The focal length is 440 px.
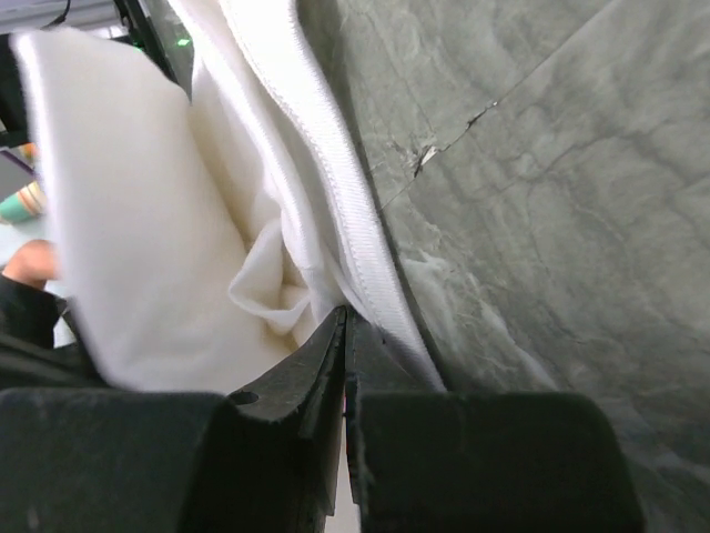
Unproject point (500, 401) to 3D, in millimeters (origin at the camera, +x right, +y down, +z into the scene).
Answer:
(11, 11, 33)

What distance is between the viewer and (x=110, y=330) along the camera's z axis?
0.13 m

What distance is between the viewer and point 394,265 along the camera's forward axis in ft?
0.36

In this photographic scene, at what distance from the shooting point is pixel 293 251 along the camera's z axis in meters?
0.14

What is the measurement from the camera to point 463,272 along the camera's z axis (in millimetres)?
82

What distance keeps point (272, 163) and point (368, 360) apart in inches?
2.55

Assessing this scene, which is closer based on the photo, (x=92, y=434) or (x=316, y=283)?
(x=92, y=434)

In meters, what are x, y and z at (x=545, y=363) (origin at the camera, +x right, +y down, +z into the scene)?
(0.030, 0.016, 0.071)

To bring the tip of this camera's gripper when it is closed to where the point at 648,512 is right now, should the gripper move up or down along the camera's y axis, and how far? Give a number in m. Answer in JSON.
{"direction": "down", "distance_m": 0.017}

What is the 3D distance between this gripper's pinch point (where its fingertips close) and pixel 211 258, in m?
0.05

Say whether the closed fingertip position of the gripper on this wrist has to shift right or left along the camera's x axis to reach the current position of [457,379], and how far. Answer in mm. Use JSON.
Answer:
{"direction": "right", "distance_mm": 28}

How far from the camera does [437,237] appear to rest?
0.280 feet

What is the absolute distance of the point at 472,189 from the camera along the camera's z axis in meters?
0.07

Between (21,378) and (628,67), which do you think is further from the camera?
(21,378)

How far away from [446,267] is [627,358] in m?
0.04

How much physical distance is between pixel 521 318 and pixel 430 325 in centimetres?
3.5

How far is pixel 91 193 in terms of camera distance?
13.4 centimetres

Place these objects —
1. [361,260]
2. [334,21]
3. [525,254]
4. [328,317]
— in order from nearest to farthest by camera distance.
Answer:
1. [525,254]
2. [334,21]
3. [361,260]
4. [328,317]

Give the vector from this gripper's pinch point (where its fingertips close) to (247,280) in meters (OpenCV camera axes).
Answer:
(-0.036, -0.013, 0.004)

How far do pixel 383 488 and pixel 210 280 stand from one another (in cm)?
13.7

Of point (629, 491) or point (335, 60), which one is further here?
point (335, 60)

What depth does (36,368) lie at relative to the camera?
123 millimetres

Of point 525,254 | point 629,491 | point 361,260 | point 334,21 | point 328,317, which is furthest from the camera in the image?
point 328,317

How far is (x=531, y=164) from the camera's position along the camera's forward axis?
0.185 feet

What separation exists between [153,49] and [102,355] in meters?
0.37

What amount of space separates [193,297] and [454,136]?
0.11 m

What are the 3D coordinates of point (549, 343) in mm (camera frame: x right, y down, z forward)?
(29, 12, 67)
